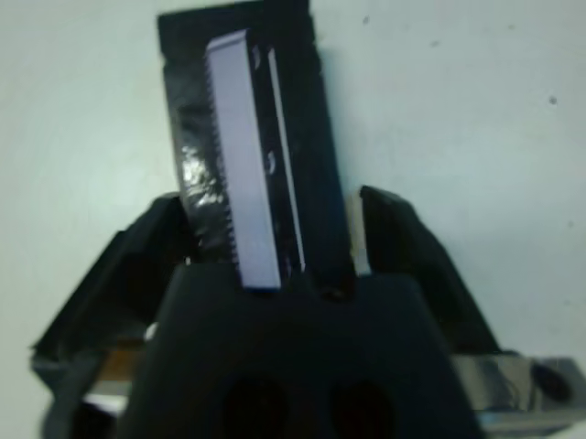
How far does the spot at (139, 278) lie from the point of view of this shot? ~8.1 cm
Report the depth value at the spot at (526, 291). ~11.4 cm
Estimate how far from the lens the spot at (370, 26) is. ~11.9 cm
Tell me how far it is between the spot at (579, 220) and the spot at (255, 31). ~15.6 cm
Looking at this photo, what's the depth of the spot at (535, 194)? ~11.5 cm
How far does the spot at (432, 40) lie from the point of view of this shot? ~11.7 cm
